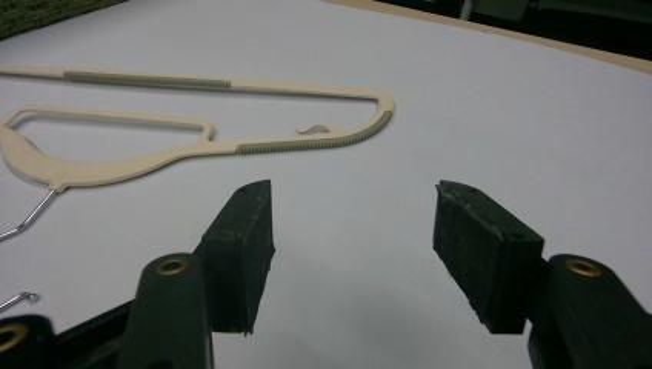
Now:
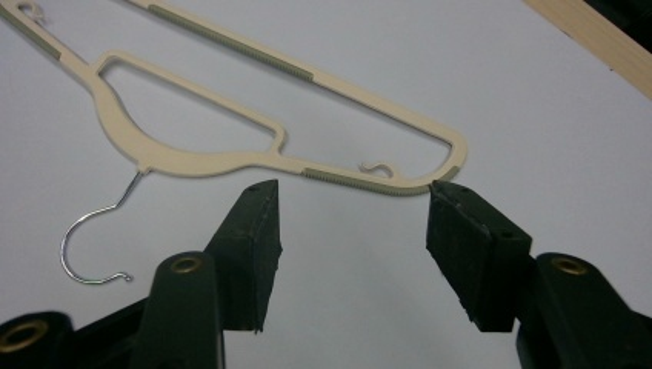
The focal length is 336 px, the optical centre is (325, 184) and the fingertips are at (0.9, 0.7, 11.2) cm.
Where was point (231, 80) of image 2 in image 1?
[151, 105]
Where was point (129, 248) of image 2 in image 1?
[38, 265]
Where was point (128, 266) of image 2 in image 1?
[35, 284]
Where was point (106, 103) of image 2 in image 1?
[16, 146]
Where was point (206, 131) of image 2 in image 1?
[129, 144]
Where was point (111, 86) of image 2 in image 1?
[23, 135]
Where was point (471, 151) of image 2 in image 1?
[397, 99]
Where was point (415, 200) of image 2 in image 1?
[360, 145]
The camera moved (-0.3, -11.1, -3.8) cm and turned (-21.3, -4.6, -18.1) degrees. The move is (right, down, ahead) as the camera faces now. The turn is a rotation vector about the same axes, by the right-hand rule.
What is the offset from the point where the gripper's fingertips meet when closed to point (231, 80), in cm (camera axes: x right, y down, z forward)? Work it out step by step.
Same point in image 1: (151, 105)
Lens distortion: small
With the camera's turn undone = (151, 105) rotated by (21.3, 4.6, 18.1) degrees = (211, -98)
Parallax in y = -98 − 80 = -178 px
Pixels from centre = -98 − 184 = -282 px
Depth = (focal length × move down − pixels from centre × move ahead) / parallax = (336 × (-11.1) − (-282) × (-3.8)) / (-178) = (-3729.6 − 1071.6) / (-178) = -4801.2 / (-178) = 27.0 cm
Right of the camera = (x − centre x) × depth / focal length = (231 − 325) × 27.0 / 336 = -7.6 cm
Down from the camera = (y − centre y) × depth / focal length = (80 − 184) × 27.0 / 336 = -8.4 cm
From the fingertips = (right, down, depth) − fingertips = (-7.6, -8.4, 27.0) − (0.9, 0.7, 11.2) = (-8.5, -9.1, 15.8) cm
If I closed now, would that point be between the fingertips? no
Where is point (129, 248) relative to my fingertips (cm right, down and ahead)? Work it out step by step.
Same point in image 1: (38, 265)
Lens distortion: small
With the camera's turn undone = (38, 265) rotated by (21.3, 4.6, 18.1) degrees = (83, 53)
Parallax in y = 53 − 248 = -195 px
Pixels from centre = 53 − 184 = -131 px
Depth = (focal length × move down − pixels from centre × move ahead) / parallax = (336 × (-11.1) − (-131) × (-3.8)) / (-195) = (-3729.6 − 497.8) / (-195) = -4227.4 / (-195) = 21.7 cm
Right of the camera ≈ -12.8 cm
Down from the camera ≈ 4.2 cm
From the fingertips = (right, down, depth) − fingertips = (-12.8, 4.2, 21.7) − (0.9, 0.7, 11.2) = (-13.7, 3.5, 10.5) cm
If I closed now, would that point be between the fingertips? no
